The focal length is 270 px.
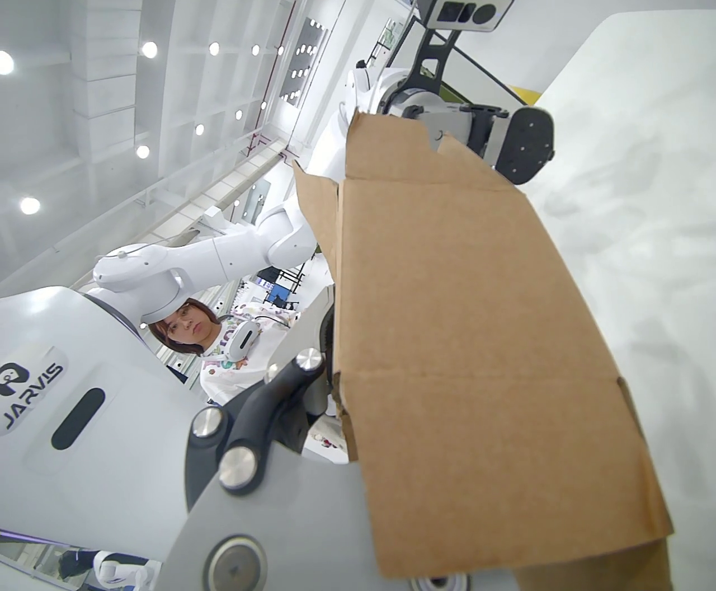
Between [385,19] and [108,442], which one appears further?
[385,19]

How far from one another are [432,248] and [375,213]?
24mm

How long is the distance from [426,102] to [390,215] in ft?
0.72

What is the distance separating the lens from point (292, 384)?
0.247 ft

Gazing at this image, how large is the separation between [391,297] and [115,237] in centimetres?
571.5

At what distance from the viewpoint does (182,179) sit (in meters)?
5.00

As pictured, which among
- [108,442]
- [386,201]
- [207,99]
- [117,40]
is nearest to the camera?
[386,201]

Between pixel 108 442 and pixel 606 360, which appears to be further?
pixel 108 442

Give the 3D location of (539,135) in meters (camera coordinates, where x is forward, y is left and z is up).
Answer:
(0.198, -0.146, 0.113)

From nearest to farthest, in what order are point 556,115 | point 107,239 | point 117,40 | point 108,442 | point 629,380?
point 629,380
point 108,442
point 556,115
point 117,40
point 107,239

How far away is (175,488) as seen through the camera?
325mm

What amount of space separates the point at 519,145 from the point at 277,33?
719.7cm

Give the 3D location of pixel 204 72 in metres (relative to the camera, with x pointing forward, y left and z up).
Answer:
(4.315, 2.550, 3.559)

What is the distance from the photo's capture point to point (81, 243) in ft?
12.11

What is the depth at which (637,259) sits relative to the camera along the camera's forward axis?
8.14 inches

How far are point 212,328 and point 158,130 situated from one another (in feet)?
16.17

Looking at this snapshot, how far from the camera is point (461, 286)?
3.12 inches

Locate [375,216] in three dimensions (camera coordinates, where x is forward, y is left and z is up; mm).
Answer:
(95, -8, 23)

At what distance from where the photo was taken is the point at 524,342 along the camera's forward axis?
0.223ft

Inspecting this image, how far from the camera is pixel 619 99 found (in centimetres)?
26.9

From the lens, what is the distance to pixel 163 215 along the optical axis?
4.79 meters

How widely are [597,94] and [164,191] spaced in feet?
19.72

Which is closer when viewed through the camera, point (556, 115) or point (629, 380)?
point (629, 380)
